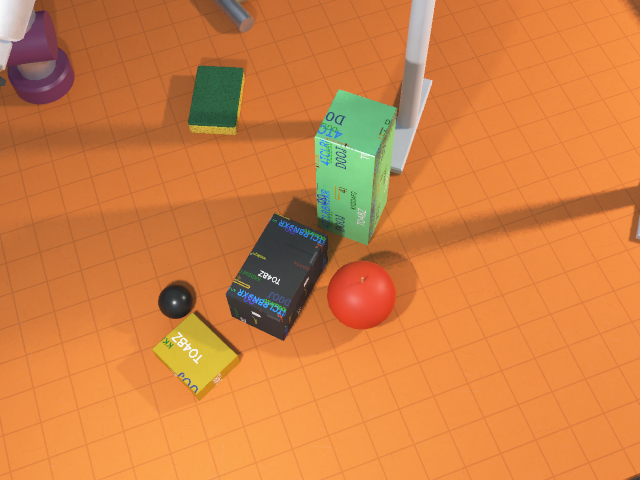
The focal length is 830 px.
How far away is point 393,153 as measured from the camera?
1.125 m

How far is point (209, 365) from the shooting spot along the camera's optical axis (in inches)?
38.37

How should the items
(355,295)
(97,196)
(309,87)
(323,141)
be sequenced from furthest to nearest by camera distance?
1. (309,87)
2. (97,196)
3. (355,295)
4. (323,141)

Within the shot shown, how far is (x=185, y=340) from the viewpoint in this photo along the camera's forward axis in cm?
98.9

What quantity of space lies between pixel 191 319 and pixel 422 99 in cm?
44.9

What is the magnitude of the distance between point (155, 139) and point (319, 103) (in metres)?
0.235

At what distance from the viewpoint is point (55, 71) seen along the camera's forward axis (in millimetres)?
1168

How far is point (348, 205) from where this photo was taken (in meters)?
1.003

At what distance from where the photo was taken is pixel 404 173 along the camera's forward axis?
1.124m

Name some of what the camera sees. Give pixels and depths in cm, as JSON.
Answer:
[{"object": "ball", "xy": [175, 301], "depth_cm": 99.8}]

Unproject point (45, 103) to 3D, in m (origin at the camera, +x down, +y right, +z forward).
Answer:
(-0.194, -0.389, 1.180)

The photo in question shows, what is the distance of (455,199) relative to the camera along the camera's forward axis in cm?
110.4

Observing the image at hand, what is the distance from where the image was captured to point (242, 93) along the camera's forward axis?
118.5 cm

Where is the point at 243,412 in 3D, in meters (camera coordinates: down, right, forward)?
(0.202, -0.090, 0.976)

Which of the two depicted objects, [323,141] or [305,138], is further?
[305,138]

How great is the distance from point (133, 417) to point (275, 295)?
8.67 inches

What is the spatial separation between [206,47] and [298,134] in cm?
20.8
